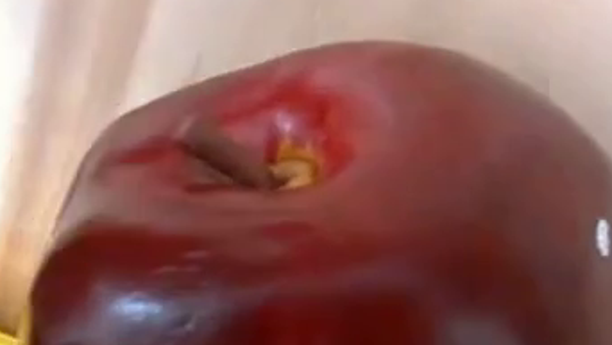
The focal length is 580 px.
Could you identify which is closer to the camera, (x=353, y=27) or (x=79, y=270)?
(x=79, y=270)

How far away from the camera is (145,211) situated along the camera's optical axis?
65mm

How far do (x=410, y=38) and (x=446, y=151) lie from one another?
42mm

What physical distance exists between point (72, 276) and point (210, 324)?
0.018 metres

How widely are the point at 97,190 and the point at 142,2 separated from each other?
0.052m

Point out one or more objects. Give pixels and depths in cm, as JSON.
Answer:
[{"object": "dark red apple", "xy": [315, 317], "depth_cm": 5.4}]

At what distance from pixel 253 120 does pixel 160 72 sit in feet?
0.153

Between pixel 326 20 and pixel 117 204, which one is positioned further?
pixel 326 20

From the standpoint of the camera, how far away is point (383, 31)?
105 millimetres

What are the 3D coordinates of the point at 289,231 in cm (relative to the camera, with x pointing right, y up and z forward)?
(-0.2, -0.6, 6.0)

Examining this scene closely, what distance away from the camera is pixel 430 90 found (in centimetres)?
7.6

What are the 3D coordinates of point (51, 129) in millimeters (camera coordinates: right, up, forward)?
(-57, 10, 127)

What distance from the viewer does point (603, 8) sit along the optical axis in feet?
0.318

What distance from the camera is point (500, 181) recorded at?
0.218 ft

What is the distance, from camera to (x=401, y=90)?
75 mm

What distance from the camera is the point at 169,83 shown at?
117mm

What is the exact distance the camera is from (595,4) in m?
0.097
